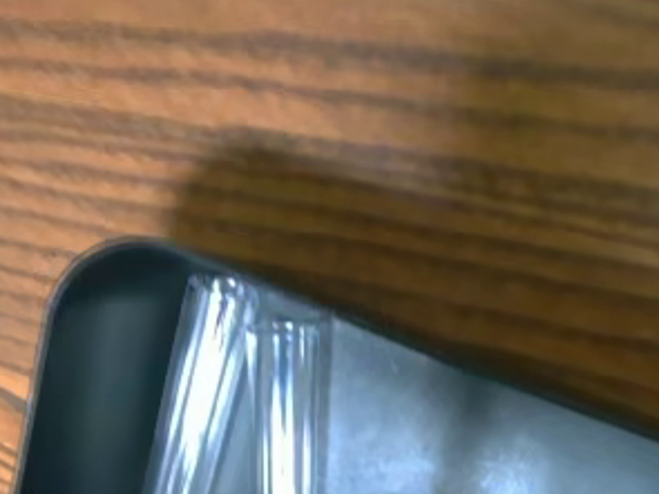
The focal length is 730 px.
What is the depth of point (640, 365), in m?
0.16
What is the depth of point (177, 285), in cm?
16.6
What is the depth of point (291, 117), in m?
0.17
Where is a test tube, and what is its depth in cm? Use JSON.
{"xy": [208, 340], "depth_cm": 17.3}
